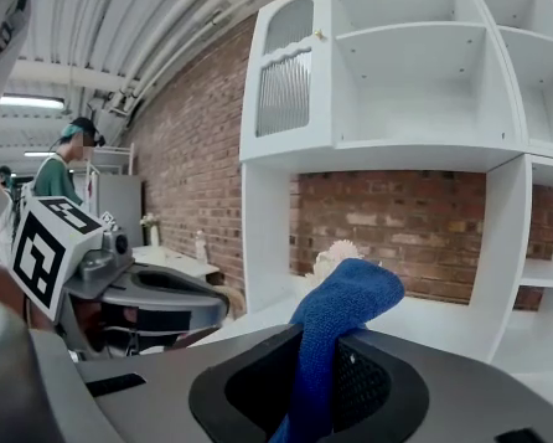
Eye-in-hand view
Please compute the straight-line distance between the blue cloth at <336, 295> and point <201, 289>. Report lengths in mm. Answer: 134 mm
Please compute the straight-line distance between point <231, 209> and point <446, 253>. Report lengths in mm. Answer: 1059 mm
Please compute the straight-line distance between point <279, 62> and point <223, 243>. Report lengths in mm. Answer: 973 mm
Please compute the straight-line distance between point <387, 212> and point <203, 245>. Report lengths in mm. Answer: 1114 mm
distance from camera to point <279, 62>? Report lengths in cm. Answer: 46.0 cm
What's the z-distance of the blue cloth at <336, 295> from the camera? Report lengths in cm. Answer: 9.4 cm
